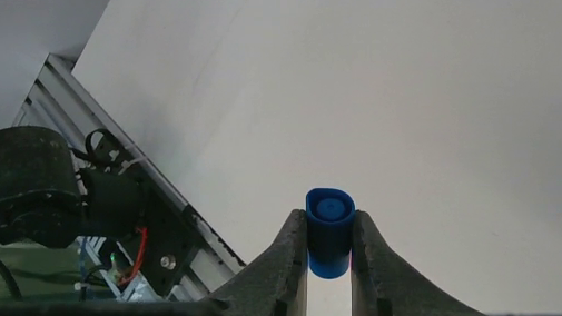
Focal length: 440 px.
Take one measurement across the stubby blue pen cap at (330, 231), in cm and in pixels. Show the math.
Actual size ≈ 3.2 cm
Opposite edges: (330, 188), (330, 278)
Size in the image = 278 − 188 = 90 px
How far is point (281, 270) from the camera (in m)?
0.094
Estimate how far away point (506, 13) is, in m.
0.301
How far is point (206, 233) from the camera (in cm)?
40.0
